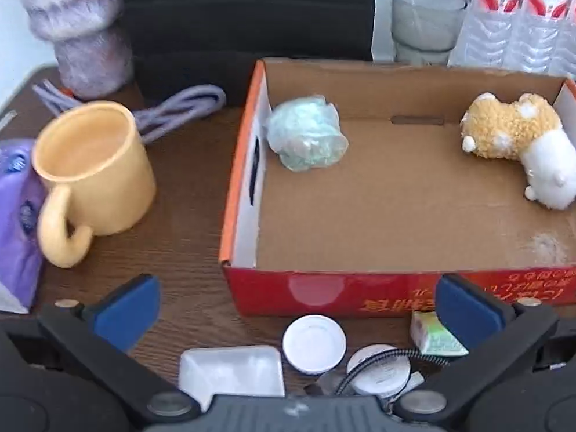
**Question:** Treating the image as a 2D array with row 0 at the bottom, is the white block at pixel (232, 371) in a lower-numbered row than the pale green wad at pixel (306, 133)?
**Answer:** yes

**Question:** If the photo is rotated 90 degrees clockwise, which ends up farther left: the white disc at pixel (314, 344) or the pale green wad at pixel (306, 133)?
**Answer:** the white disc

